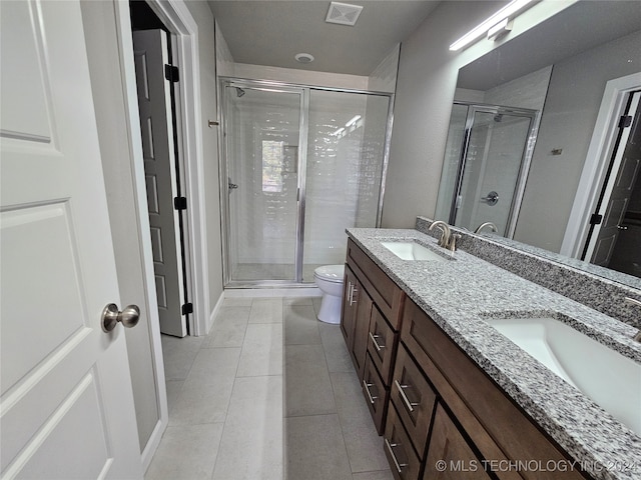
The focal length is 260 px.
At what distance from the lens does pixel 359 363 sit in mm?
1545

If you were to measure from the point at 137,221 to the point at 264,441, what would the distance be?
45.8 inches

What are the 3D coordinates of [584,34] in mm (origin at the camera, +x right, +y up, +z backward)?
(983, 767, -968)

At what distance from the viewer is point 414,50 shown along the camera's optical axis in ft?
6.88

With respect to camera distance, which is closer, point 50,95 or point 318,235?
point 50,95

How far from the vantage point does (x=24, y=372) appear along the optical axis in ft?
1.42

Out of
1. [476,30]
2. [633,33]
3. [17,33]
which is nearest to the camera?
[17,33]

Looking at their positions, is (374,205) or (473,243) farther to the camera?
(374,205)

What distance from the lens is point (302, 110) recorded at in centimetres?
270

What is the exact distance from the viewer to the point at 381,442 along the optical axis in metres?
1.28

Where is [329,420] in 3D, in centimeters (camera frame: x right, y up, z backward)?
(5, -96, -138)

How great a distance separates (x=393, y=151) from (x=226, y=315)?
214cm

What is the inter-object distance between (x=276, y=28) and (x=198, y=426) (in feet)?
9.35

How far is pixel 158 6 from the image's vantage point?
4.19 feet

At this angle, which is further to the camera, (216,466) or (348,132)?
(348,132)

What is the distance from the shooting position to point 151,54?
5.08 ft

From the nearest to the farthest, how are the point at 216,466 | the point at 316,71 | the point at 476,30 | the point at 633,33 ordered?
1. the point at 633,33
2. the point at 216,466
3. the point at 476,30
4. the point at 316,71

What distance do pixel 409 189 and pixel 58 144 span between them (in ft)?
6.74

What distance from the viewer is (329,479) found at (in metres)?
1.11

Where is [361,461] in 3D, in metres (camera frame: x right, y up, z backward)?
(0.19, -1.02, -1.19)

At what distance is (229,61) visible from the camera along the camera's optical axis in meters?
2.66

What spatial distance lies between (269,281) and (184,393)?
4.67ft

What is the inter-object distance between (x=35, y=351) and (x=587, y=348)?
4.20 ft
